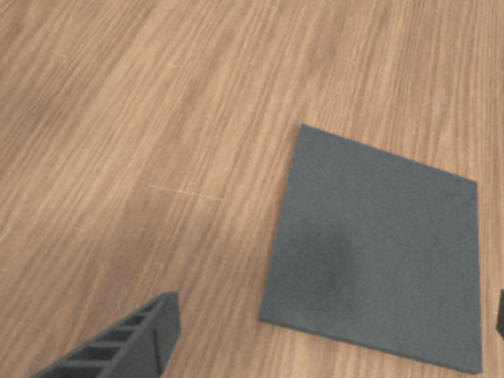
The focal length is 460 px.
jaw tip to the tile distance (centimetres): 7.7
fingertips to the spot at (442,377) (centimetres): 8.9
lateral correction for the spot at (24,50): left
the spot at (24,50) depth along approach from the gripper tips (centimetres): 10.0
